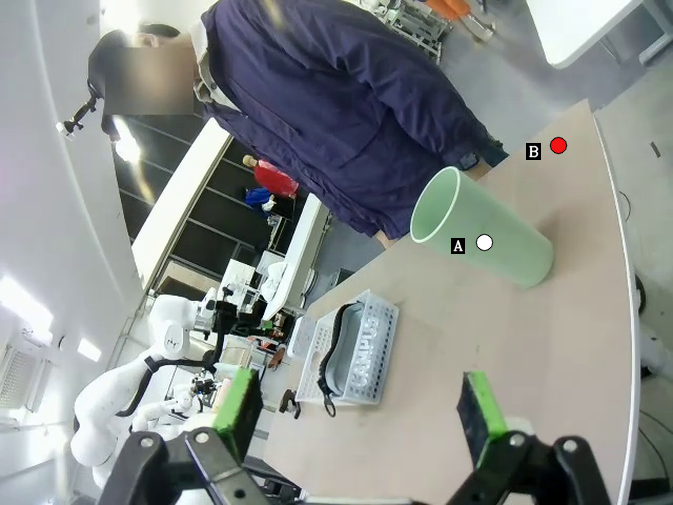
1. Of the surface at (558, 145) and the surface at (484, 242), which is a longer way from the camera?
surface at (558, 145)
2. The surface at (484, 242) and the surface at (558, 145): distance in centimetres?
22.9
